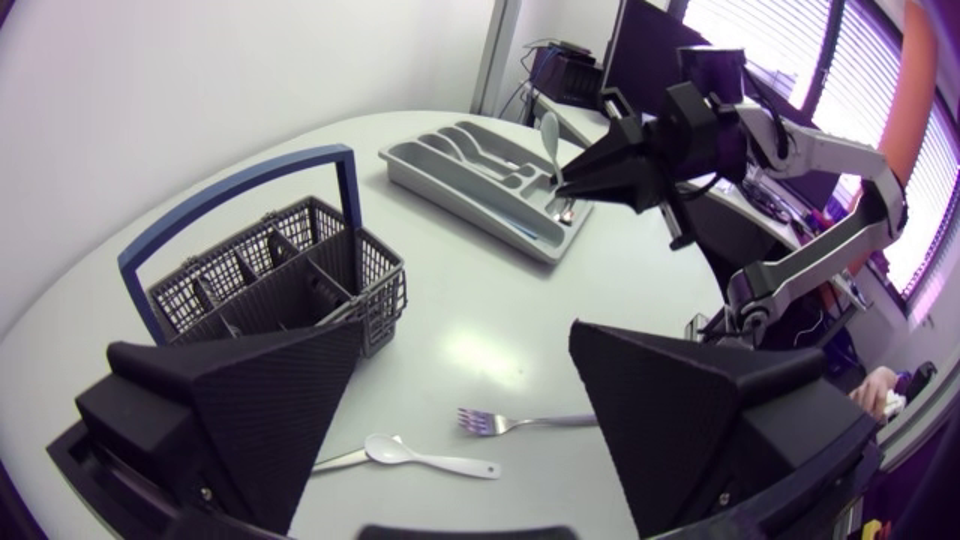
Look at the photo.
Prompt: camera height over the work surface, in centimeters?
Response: 33.6

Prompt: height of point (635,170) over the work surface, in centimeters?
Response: 24.7

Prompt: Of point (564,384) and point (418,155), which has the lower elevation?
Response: point (564,384)

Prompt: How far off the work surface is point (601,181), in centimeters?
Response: 22.8

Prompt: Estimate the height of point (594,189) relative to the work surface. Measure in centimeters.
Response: 22.0

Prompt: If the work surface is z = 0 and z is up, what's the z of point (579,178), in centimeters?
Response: 22.1

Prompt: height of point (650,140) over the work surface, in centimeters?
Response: 26.9

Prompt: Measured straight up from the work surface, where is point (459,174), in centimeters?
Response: 3.6

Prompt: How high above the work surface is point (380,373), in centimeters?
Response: 0.0

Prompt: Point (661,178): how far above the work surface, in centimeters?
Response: 24.9

